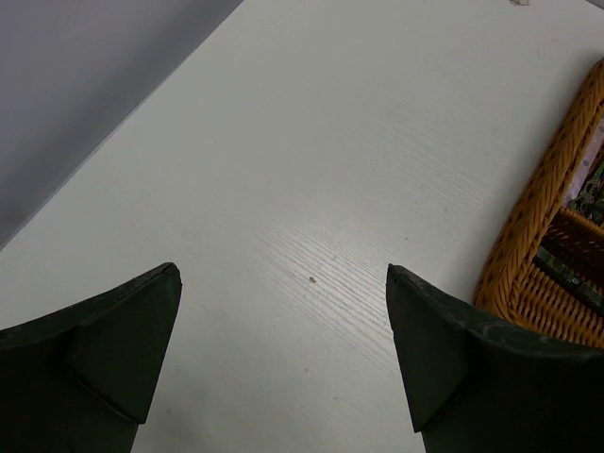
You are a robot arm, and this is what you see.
Work out how far left or right the woven wicker tray @ (533,245) is from the claw.
Right by 200 millimetres
Guess how far the woven wicker tray @ (533,245) is from the lens.
301 millimetres
